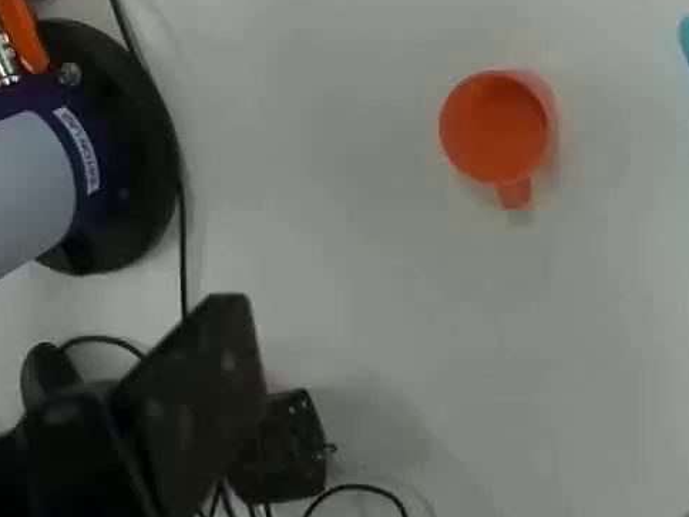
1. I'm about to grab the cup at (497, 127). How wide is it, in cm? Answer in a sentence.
For the cup at (497, 127), the width is 5.8 cm.
